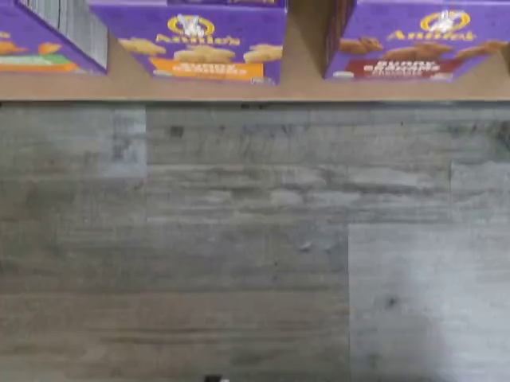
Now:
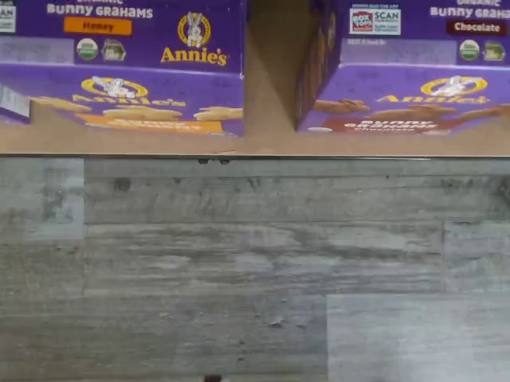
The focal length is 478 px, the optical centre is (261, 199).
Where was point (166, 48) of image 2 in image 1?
out of view
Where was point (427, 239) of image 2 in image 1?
[436, 177]
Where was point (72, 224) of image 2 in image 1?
[137, 164]
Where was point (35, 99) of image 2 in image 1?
[124, 43]
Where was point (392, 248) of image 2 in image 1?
[405, 185]
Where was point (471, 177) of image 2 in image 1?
[475, 122]
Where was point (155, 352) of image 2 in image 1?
[205, 270]
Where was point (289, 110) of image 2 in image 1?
[317, 62]
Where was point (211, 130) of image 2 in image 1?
[254, 75]
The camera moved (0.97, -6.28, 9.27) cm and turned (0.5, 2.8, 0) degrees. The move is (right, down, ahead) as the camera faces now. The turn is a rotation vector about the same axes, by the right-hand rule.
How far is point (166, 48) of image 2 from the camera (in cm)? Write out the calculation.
Same point in image 1: out of view, so can't triangulate
Depth by eye ≈ 23.0 cm
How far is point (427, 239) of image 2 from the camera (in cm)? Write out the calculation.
Same point in image 1: (436, 177)
Lens distortion: small
Without the rotation = (436, 177) rotated by (-0.5, -2.8, 0) degrees = (410, 182)
Parallax in y = 182 − 239 = -57 px
Pixels from centre = 182 − 199 = -17 px
Depth = (focal length × move down − pixels from centre × move ahead) ÷ parallax = (478 × (-6.28) − (-17) × 9.27) ÷ (-57) = (-3001.84 − (-157.59)) ÷ (-57) = -2844.25 ÷ (-57) = 49.9 cm
